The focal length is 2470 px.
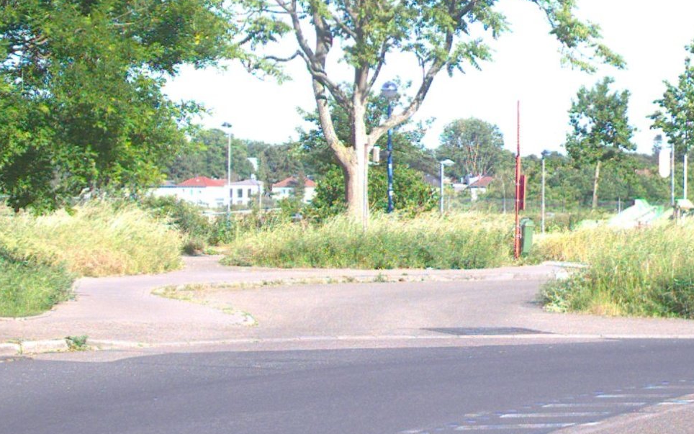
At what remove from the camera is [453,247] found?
2040 inches

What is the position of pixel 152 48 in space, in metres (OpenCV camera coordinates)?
(-2.50, -2.14, 31.77)

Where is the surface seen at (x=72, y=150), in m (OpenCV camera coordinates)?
(-3.53, -0.84, 31.91)

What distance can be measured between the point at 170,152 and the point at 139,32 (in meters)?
1.66

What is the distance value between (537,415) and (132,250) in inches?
1115

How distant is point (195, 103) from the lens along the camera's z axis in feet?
110

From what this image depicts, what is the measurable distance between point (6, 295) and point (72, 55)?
3191 mm

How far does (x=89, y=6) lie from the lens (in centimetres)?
3064

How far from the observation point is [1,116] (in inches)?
1219

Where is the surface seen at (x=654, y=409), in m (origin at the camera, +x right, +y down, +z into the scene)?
(2.32, 1.44, 18.48)

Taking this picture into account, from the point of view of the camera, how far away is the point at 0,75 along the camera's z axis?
2997 cm

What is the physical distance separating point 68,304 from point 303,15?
19909 mm

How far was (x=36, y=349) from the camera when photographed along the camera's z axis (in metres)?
24.8

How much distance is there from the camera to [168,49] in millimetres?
31827

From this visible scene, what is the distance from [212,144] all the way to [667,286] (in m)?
8.31

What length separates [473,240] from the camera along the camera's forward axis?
52726mm

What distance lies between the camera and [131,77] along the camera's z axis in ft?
102
